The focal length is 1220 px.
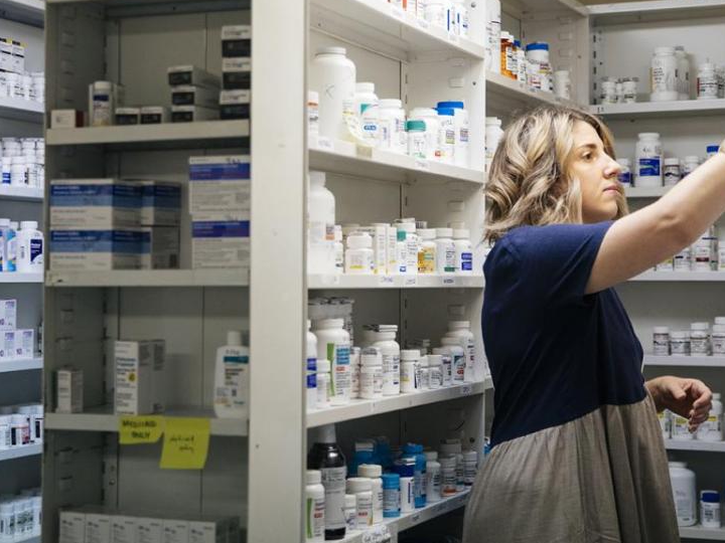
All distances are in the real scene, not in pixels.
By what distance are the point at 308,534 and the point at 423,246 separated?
1.17m

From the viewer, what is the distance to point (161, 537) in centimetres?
314

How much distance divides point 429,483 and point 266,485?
1.29 m

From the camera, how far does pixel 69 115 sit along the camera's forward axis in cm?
321

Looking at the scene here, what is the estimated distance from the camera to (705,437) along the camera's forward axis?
568cm

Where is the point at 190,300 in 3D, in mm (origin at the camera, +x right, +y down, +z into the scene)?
(-470, 78, 3332)

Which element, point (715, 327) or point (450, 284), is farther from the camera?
point (715, 327)

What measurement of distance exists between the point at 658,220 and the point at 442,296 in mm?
1902

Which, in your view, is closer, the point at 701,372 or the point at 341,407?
the point at 341,407

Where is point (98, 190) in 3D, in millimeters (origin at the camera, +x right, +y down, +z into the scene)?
(-683, -209, 3134)

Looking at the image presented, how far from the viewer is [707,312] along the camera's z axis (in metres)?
6.07

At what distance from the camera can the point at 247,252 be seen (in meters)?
3.06

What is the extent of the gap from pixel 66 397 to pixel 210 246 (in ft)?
1.87

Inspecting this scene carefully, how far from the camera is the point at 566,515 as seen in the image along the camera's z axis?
3.16 metres

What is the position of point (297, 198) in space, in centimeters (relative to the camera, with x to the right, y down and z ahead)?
(-16, -18, 302)

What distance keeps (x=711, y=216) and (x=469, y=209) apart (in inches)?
69.3

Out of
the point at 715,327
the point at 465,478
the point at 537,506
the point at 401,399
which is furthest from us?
the point at 715,327

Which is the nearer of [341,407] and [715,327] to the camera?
[341,407]

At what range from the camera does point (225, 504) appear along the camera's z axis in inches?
129

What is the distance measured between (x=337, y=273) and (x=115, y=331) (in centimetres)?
64

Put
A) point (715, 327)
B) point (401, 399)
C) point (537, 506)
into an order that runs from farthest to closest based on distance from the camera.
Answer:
point (715, 327) → point (401, 399) → point (537, 506)

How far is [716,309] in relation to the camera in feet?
19.9

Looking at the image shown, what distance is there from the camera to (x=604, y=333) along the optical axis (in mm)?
3318
